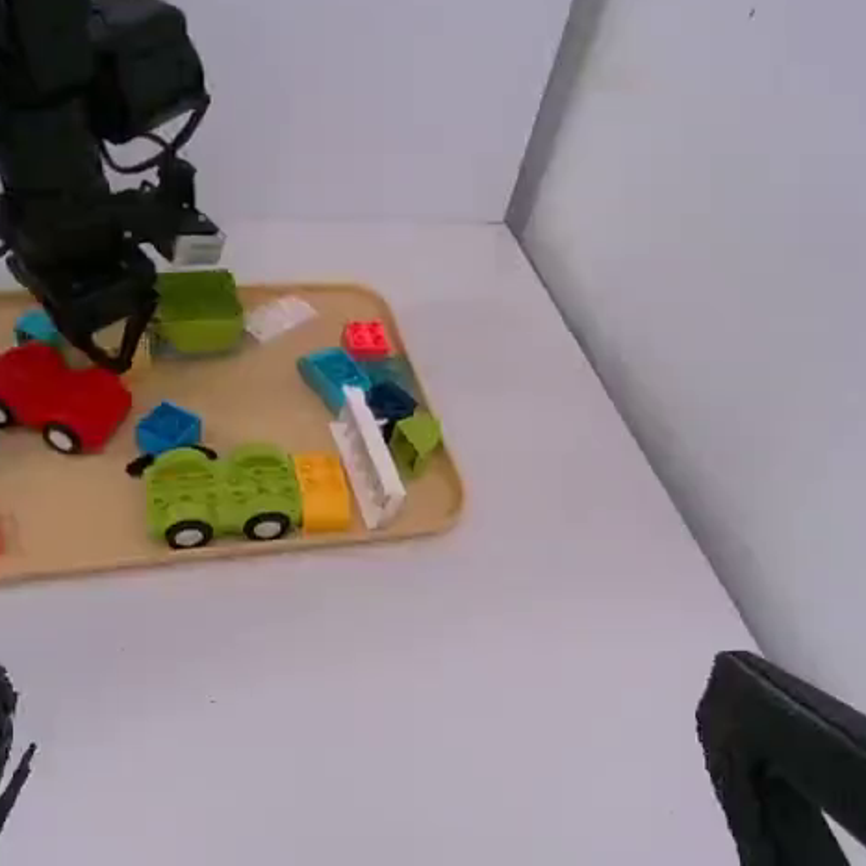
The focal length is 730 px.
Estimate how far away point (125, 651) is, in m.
0.404
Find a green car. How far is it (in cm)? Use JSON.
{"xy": [245, 494], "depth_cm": 45.9}
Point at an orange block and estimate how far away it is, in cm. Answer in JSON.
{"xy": [319, 468], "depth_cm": 49.0}
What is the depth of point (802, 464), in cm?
46.4
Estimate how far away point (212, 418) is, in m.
0.530
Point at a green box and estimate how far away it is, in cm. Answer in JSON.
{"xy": [199, 310], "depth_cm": 55.1}
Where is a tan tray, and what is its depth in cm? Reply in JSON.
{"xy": [71, 512], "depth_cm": 45.7}
